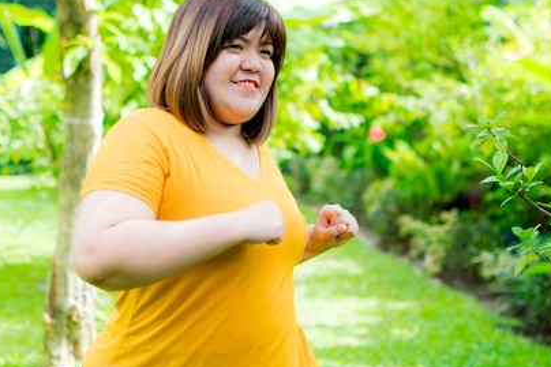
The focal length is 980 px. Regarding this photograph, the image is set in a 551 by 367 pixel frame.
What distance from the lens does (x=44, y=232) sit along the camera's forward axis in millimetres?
10408

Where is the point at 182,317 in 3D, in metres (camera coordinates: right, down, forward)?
(-0.18, 0.26, 1.92)

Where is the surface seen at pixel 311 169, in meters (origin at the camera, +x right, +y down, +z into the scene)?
(0.55, -0.21, 14.87)

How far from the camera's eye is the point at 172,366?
1.92 metres

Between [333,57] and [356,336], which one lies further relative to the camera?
[333,57]

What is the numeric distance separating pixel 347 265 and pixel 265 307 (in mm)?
7518

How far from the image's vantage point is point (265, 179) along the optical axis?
210cm

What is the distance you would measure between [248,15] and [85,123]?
302cm

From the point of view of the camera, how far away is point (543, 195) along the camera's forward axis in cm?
694

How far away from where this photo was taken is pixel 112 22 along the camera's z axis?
645cm

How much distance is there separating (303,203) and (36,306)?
8431mm

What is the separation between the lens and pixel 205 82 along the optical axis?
79.3 inches

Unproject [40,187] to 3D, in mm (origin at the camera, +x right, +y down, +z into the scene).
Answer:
(-1699, 30, 7120)

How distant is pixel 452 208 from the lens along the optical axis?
9.66m

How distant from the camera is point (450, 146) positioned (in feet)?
29.6

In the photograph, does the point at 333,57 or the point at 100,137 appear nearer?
the point at 100,137

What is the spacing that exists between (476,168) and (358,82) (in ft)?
7.97

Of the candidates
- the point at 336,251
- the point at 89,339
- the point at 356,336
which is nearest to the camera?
the point at 89,339

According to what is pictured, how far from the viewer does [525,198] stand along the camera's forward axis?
86.8 inches

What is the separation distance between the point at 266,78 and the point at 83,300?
3.08 meters

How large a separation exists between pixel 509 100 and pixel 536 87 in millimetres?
293

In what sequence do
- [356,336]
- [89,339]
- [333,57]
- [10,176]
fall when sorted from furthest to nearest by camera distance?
[10,176] → [333,57] → [356,336] → [89,339]

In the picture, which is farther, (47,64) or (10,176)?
(10,176)
